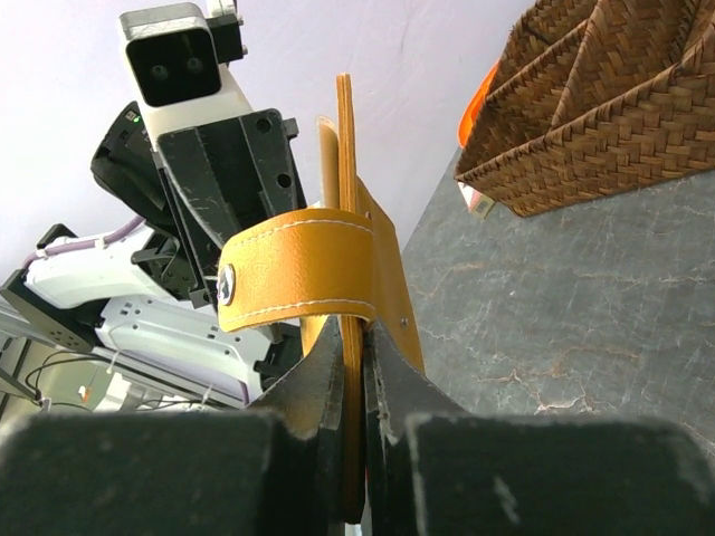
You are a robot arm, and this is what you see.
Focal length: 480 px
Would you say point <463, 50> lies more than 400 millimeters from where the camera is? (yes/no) Yes
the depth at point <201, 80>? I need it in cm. It's 25.1 centimeters away.
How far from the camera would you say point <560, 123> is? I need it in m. 0.316 meters.
